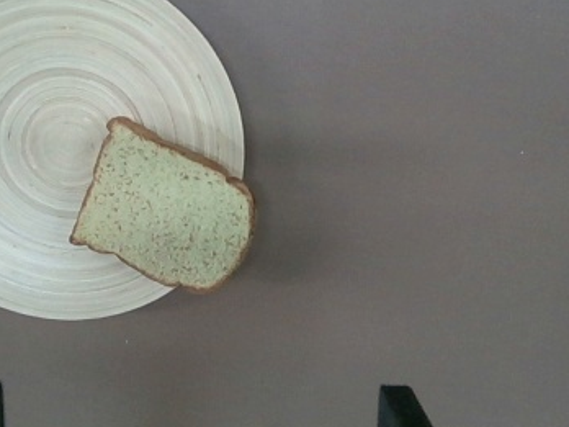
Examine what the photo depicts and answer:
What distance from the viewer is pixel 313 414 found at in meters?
0.64

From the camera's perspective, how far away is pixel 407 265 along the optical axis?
23.47 inches

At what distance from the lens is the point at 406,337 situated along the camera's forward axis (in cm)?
62.2

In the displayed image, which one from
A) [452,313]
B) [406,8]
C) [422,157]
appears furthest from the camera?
[452,313]

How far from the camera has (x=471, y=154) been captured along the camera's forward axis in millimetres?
565

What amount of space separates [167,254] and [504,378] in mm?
356

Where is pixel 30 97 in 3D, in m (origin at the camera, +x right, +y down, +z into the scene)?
(-0.211, -0.096, 0.504)

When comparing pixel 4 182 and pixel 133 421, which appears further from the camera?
pixel 133 421

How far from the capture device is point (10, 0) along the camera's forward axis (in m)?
0.46

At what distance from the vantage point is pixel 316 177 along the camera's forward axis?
56.0 cm

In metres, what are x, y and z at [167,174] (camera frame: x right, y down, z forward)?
(-0.094, -0.032, 0.503)

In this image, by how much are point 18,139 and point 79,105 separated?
2.39 inches

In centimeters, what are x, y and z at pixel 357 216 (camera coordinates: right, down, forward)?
(6.4, 0.2, 57.6)

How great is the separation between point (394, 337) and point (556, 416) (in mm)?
190

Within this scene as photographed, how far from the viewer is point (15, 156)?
0.52m

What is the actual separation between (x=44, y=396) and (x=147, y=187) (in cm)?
25.4

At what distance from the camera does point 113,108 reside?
0.51 m

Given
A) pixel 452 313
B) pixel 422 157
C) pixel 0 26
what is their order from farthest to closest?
pixel 452 313
pixel 422 157
pixel 0 26

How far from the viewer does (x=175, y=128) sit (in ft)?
1.69

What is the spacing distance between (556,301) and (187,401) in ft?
1.19

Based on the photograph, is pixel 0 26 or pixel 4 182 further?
pixel 4 182

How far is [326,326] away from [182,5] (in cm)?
31.9

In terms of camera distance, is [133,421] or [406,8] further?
[133,421]
